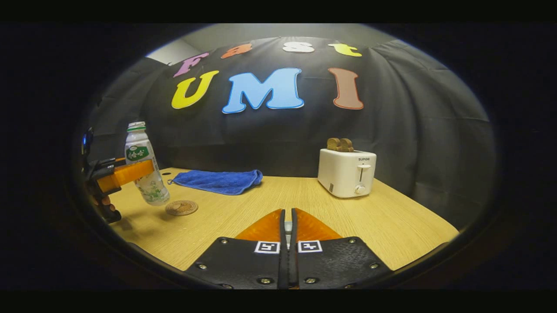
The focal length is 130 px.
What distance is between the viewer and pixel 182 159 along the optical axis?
66.6 centimetres

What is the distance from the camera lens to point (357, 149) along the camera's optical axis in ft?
1.71

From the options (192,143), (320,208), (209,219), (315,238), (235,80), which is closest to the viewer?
(315,238)

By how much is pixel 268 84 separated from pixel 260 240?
25.15 inches

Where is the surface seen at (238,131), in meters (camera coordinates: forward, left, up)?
(0.572, 0.187, 0.190)

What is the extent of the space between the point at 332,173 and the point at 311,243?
13.89 inches

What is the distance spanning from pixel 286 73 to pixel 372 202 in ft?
2.31

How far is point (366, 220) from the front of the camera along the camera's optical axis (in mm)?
243

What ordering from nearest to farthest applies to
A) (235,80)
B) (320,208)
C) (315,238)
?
(315,238) < (320,208) < (235,80)

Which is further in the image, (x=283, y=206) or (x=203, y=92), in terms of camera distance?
(x=203, y=92)

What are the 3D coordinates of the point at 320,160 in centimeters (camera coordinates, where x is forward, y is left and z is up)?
(50.2, -16.6, 3.1)

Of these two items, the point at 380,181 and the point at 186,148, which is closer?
the point at 380,181

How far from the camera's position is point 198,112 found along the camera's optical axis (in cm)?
56.5

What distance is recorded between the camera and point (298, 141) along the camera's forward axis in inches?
21.75

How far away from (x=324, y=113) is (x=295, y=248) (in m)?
0.57

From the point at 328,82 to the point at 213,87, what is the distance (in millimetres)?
597

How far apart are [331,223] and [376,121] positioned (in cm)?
57.3

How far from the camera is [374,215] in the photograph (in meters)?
0.25

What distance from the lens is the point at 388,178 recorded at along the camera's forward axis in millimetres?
490

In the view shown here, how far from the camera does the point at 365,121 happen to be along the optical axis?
0.48 m

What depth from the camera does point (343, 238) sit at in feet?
0.22

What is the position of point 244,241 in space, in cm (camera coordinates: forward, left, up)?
(6.9, 2.2, -5.5)

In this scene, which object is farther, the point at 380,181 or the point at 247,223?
the point at 380,181
